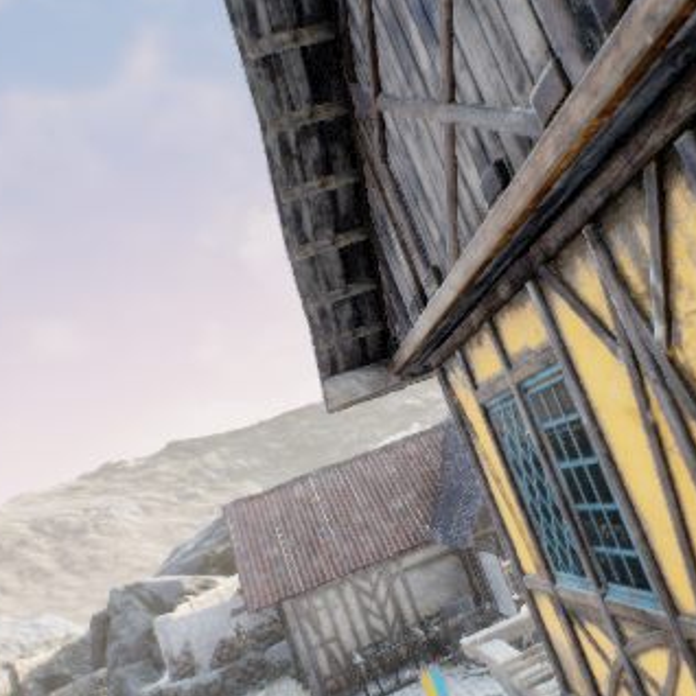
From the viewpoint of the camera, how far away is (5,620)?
4408cm

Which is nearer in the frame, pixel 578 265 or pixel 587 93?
pixel 587 93

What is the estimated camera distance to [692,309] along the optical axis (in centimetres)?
240

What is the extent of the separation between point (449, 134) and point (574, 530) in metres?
2.36

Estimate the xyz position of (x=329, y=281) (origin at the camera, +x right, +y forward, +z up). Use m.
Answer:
(-0.13, 5.58, 0.52)

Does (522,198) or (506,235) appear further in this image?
(506,235)

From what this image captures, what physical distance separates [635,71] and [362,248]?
370 cm

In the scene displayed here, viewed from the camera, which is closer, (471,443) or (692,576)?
(692,576)

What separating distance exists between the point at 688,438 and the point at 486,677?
595 inches

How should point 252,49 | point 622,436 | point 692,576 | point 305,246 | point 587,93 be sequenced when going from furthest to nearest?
point 305,246 → point 252,49 → point 622,436 → point 692,576 → point 587,93

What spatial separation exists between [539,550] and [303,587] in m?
15.7

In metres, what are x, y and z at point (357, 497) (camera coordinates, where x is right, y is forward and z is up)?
(0.36, 21.74, -4.71)

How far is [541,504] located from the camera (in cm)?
450

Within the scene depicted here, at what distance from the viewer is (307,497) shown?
72.8 ft

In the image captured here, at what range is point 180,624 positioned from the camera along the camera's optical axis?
25.3m

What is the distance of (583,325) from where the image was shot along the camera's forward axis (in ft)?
10.5

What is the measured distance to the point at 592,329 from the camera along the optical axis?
3080mm

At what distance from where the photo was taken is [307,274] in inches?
216

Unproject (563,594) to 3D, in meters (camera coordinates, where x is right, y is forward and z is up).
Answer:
(1.45, 4.57, -1.65)

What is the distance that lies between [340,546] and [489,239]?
720 inches

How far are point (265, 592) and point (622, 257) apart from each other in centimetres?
1848

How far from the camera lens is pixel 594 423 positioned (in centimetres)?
336

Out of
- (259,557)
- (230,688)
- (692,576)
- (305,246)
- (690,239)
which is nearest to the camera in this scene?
(690,239)
